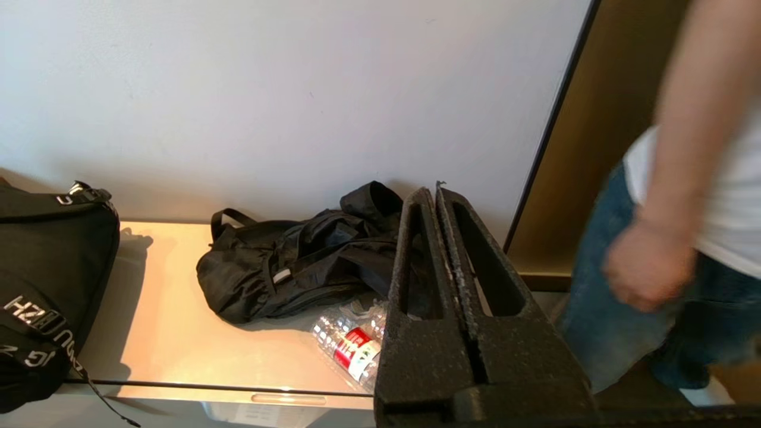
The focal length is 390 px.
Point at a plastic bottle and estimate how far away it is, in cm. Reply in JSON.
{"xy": [347, 343], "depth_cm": 59.2}
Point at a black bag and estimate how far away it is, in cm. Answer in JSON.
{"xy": [59, 227], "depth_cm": 62.4}
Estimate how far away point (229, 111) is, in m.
0.633
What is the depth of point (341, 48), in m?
0.544
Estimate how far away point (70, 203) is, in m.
0.655
